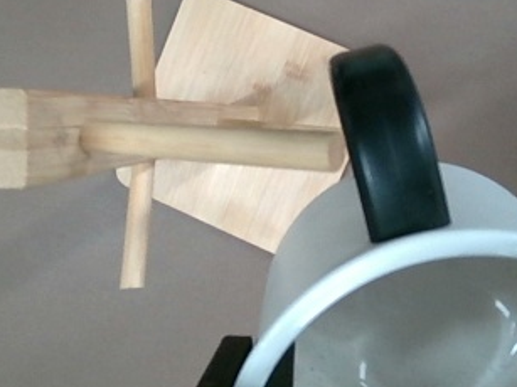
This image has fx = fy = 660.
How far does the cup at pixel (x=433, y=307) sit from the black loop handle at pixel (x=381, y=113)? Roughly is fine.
Straight line: 10 cm.
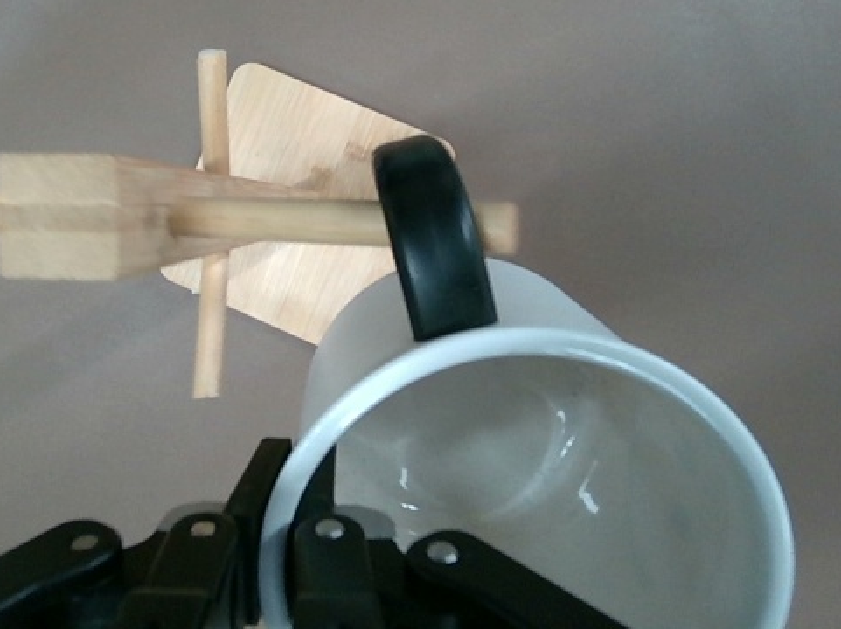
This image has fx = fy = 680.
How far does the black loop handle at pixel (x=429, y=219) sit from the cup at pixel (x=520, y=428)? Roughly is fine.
Straight line: 11 cm.
